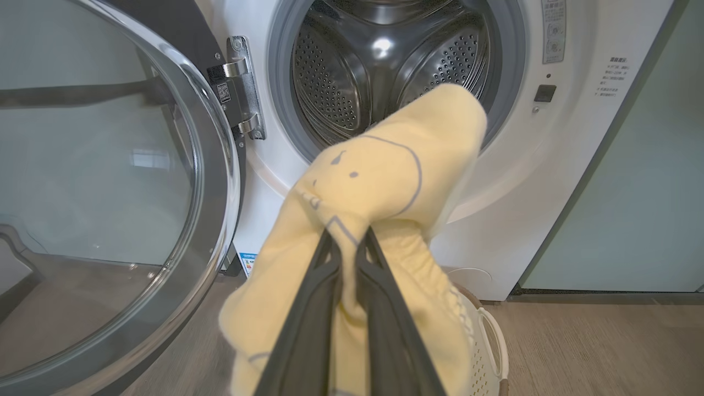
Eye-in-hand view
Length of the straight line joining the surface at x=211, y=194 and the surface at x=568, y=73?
Approx. 45.2 cm
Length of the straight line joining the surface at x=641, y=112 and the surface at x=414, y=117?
Approx. 42.3 cm
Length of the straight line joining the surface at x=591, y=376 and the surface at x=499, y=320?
Approx. 18.7 cm
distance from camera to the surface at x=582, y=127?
Approx. 34.9 cm
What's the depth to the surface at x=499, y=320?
Approx. 59.5 cm
